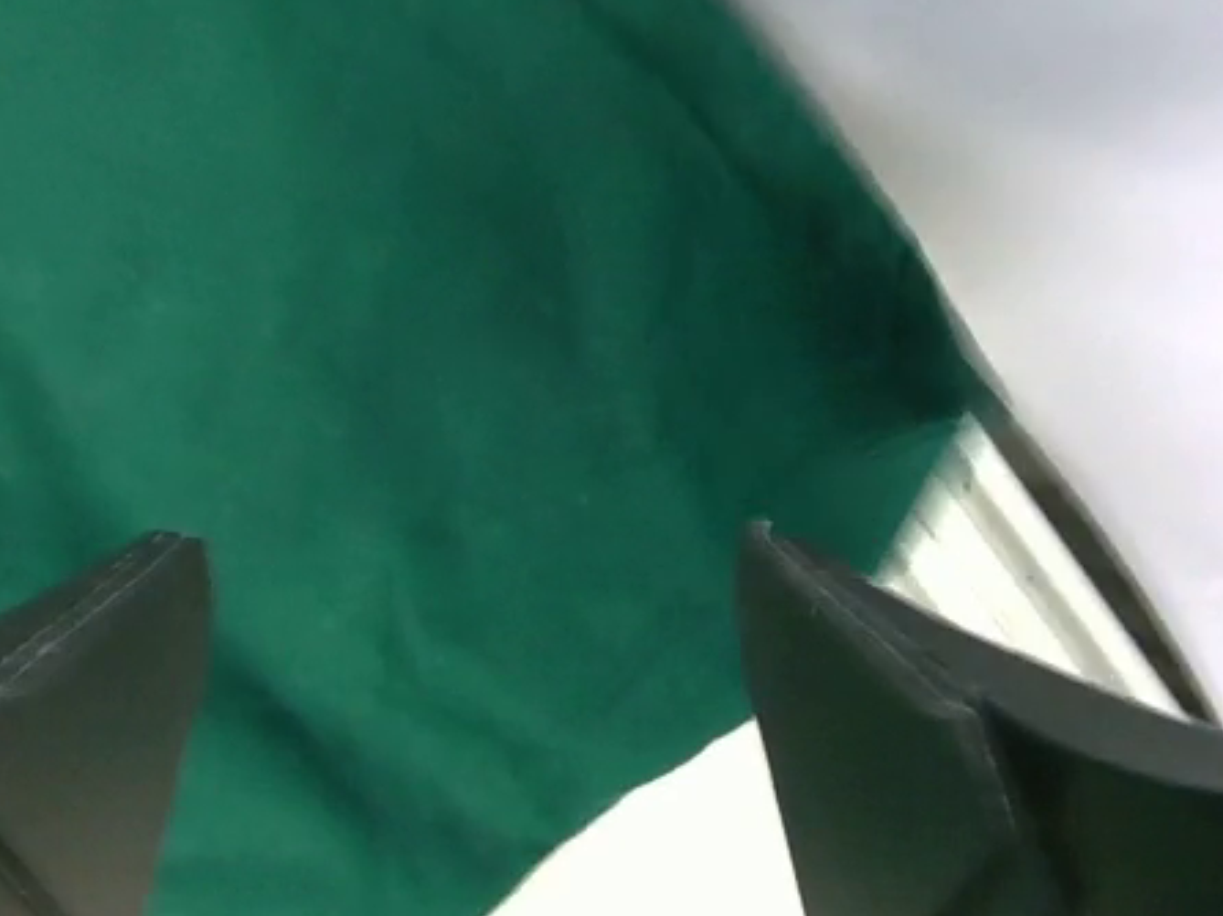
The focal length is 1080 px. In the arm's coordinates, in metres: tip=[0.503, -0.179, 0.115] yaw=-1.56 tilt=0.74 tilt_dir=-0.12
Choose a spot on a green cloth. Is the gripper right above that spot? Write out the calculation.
Green cloth: at (248, 152)
Spot straight below the gripper: (402, 426)
Gap right in the picture ≈ -0.035 m
Gap up in the picture ≈ 0.062 m
Picture right, in the arm's axes = (cos(yaw), sin(yaw)) = (cos(-1.56), sin(-1.56)) = (0.011, -1.000)
Picture up, in the arm's axes = (-sin(yaw), cos(yaw)) = (1.000, 0.011)
Move = gap right · picture right + gap up · picture up = -0.035 · (0.011, -1.000) + 0.062 · (1.000, 0.011) = (0.062, 0.036) m
New position = tip + move = (0.503, -0.179) + (0.062, 0.036) = (0.565, -0.143) m
Distance to move = √(0.062² + 0.036²) = 0.072 m
Lined up (within 0.02 m)? 0.072 ≥ 0.02, so no
